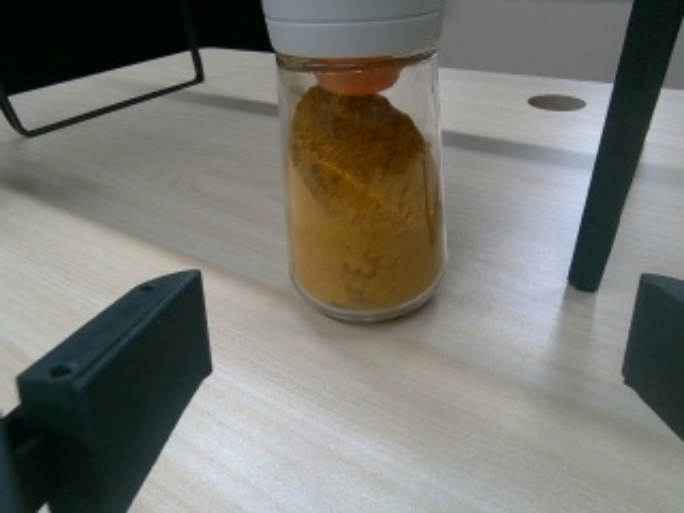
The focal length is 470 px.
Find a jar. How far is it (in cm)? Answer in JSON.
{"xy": [358, 95], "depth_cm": 14.4}
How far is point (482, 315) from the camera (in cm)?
18.3
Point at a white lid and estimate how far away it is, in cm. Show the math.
Location: (336, 28)
Edge pixels: (268, 28), (439, 28)
Apparent span = 439 - 268 = 171 px
Actual span ≈ 5.2 cm
Distance from the camera = focal length × actual span / apparent span = 470 × 5.2 / 171 = 14.3 cm
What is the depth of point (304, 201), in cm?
16.4
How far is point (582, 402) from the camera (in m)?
0.149
